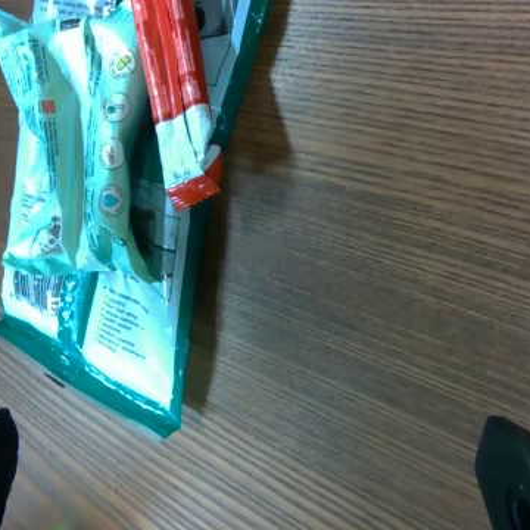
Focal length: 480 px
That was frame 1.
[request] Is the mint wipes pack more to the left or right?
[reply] left
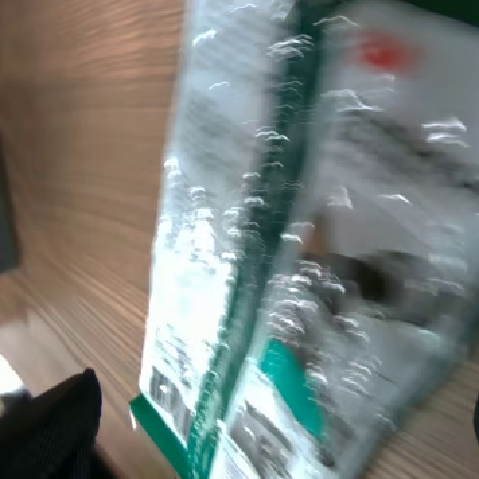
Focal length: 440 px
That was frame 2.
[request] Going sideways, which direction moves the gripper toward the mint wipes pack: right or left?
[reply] right
